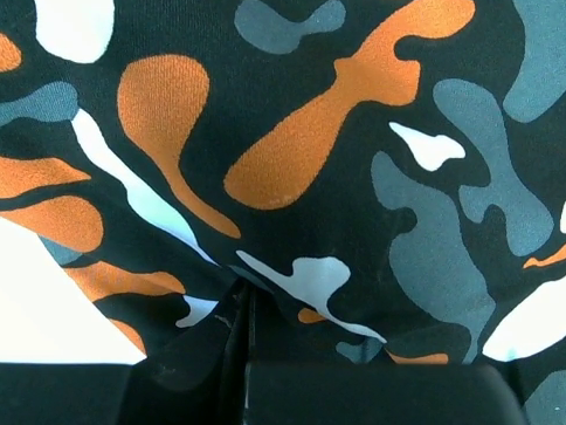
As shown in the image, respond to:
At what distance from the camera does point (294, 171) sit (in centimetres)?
10.4

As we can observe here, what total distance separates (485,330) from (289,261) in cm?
5.8

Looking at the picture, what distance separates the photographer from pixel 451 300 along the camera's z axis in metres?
0.119

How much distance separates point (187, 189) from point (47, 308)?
0.087 meters

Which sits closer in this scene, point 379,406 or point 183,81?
point 379,406

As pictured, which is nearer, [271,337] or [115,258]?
[271,337]

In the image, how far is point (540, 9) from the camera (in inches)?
4.08

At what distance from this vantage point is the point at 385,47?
10.4 centimetres

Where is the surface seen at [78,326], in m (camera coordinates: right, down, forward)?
(-0.075, 0.042, 0.165)

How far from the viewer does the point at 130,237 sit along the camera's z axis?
0.409 ft

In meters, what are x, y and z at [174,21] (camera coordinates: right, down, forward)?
(-0.022, -0.038, 0.091)

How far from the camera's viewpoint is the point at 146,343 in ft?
0.466

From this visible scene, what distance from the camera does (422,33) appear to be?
104 millimetres

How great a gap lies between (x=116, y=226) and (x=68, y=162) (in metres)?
0.021

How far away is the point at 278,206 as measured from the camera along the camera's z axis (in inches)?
4.30

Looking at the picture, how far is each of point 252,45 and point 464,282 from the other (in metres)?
0.078

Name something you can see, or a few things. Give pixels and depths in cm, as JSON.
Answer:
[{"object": "shorts", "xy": [353, 123], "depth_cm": 10.2}]

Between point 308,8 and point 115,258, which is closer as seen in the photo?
point 308,8
